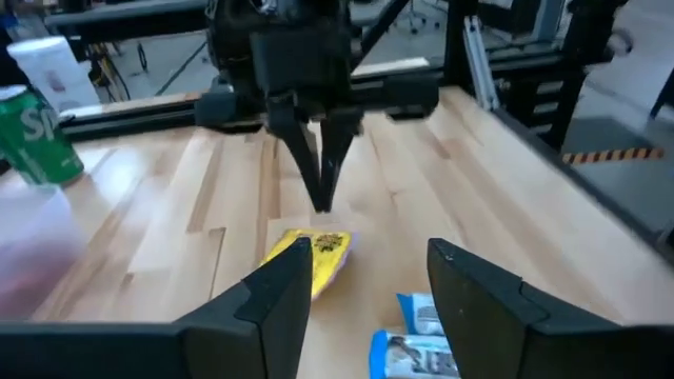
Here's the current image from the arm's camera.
**Question:** to get to the blue-white packet @ (x=417, y=305), which way does the gripper go and how far on each axis
A rough figure will do.
**Answer:** 4 cm to the right, 10 cm down, 10 cm forward

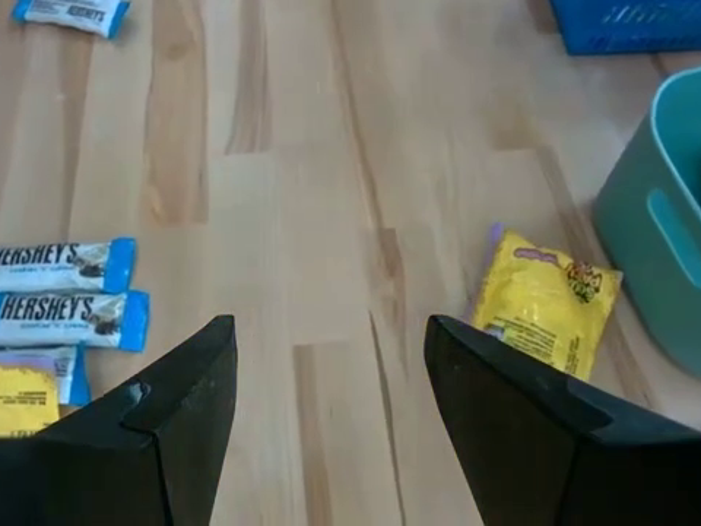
**Question:** to get to the blue basket @ (x=605, y=27), which way does the gripper go and how far on each axis
A rough figure will do.
**Answer:** 18 cm to the right, 9 cm up, 24 cm forward

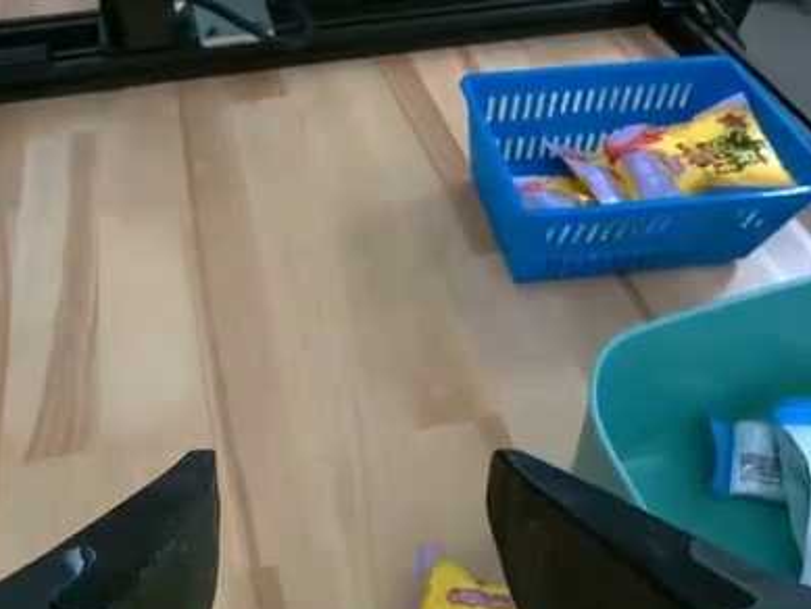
**Question:** to get to the blue basket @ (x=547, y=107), which way does the gripper go and how far on each axis
A rough figure will do.
**Answer:** 12 cm to the right, 6 cm up, 31 cm forward

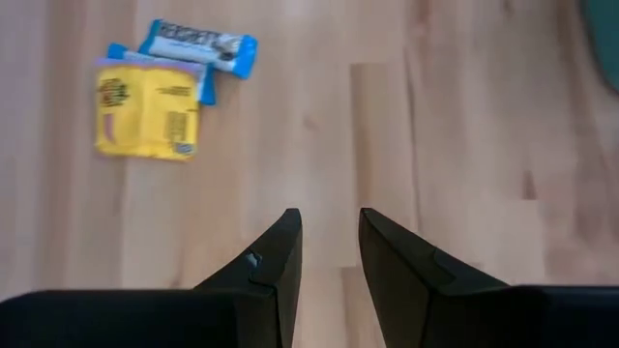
**Question:** to get to the light blue-white candy packet @ (x=175, y=42), which way does the gripper go and how far on each axis
A rough figure will do.
**Answer:** 11 cm to the left, 7 cm up, 17 cm forward

